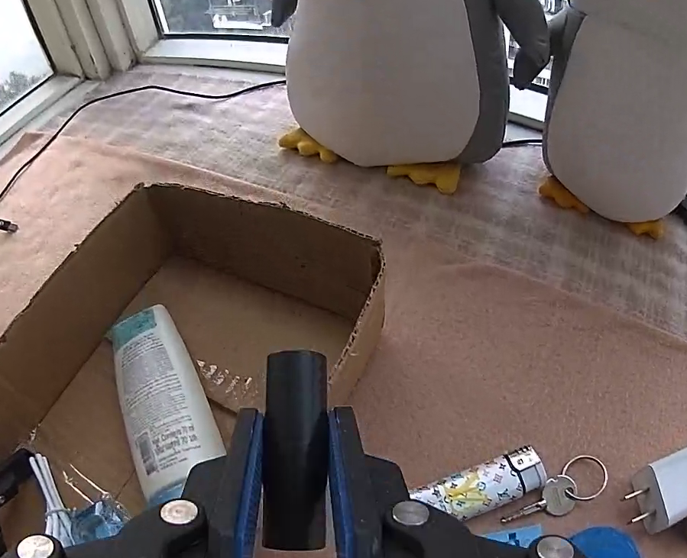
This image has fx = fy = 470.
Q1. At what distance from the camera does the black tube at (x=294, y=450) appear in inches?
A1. 4.3

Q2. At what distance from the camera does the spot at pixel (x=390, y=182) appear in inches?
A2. 14.0

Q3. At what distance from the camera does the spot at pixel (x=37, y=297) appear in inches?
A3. 8.8

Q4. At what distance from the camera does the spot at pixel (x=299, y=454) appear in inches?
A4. 4.3

